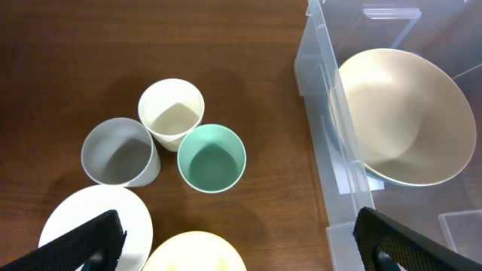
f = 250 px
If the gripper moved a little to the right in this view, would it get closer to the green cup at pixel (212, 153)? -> no
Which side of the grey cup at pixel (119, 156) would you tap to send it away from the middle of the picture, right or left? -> right
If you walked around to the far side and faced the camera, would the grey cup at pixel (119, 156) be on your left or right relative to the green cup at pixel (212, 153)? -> right
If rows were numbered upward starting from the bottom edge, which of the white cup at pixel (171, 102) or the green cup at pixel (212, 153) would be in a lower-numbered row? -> the green cup
